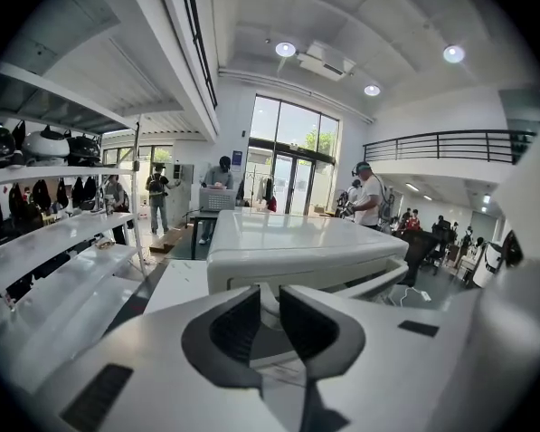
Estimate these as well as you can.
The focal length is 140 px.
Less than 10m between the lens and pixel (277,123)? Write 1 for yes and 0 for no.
1
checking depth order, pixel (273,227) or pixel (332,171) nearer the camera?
pixel (273,227)
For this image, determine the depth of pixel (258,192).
4.52m
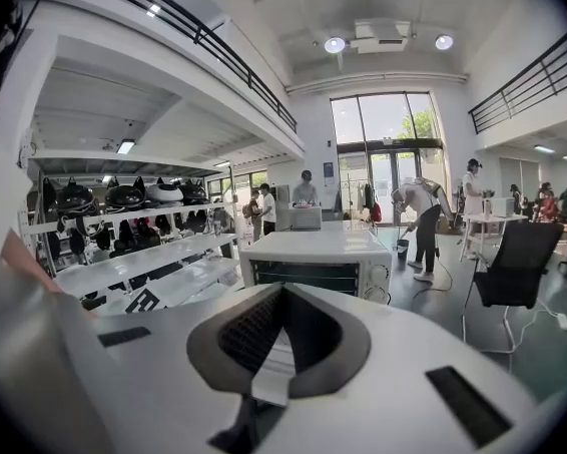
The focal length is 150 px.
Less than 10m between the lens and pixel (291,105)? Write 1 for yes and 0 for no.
1
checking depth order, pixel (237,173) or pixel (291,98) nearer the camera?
pixel (291,98)
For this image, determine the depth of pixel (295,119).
4.41m
